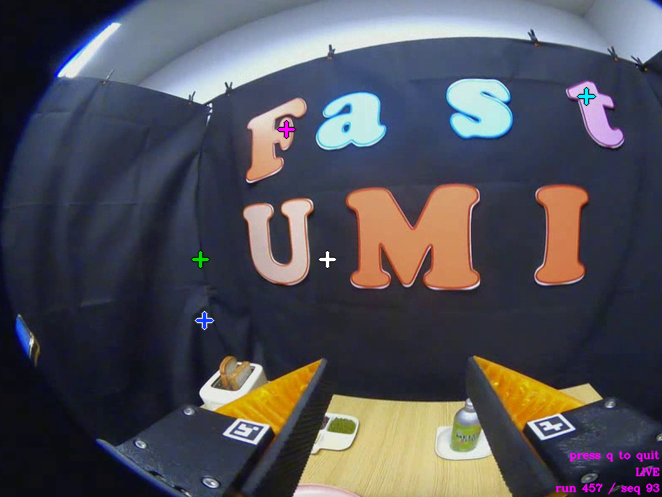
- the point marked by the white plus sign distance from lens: 31 in
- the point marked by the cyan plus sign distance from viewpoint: 15 in
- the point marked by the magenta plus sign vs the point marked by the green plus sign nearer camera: the point marked by the magenta plus sign
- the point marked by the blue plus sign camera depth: 40 in
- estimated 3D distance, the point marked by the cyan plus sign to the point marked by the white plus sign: 38 in
